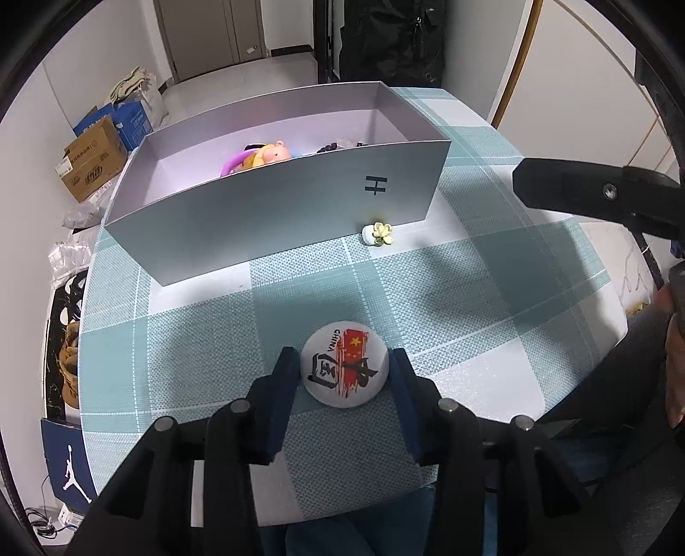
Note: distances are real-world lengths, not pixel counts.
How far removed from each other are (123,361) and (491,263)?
0.243m

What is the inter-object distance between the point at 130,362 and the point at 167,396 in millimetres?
37

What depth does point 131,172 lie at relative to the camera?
0.111 metres

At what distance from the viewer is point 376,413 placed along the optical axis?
11.3 cm

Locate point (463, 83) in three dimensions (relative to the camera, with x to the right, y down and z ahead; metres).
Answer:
(0.223, -0.381, 0.329)

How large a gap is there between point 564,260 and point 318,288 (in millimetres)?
193

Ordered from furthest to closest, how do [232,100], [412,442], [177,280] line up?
[232,100] > [177,280] > [412,442]

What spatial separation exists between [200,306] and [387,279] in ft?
0.357

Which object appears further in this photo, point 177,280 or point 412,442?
point 177,280

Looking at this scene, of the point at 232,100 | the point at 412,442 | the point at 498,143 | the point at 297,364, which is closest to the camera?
the point at 412,442

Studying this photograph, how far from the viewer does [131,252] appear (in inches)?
4.22

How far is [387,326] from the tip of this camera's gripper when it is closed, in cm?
2.9

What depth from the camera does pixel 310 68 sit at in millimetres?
1321

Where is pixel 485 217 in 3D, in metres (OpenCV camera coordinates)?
(0.106, -0.055, 0.169)

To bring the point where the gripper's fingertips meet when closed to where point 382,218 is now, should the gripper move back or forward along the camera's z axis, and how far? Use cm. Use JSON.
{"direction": "forward", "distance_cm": 2.1}

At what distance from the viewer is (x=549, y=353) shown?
0.404 feet

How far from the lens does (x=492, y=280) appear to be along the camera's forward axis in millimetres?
146

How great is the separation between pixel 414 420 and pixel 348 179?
10.6 cm

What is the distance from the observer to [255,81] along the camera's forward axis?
1.223 m

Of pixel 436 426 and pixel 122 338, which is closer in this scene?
pixel 436 426

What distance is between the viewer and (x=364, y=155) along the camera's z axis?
0.108m

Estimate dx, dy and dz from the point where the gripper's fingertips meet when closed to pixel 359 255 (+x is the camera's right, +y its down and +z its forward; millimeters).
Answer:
(10, -56, 22)

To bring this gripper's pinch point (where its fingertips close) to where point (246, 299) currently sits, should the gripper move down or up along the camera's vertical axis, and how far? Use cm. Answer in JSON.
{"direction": "up", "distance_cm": 3.0}

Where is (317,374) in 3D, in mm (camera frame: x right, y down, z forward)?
(-10, 35, 109)

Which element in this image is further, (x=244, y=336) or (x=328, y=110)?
(x=328, y=110)

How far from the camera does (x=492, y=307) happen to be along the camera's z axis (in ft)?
0.452

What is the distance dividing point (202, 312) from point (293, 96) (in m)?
0.158
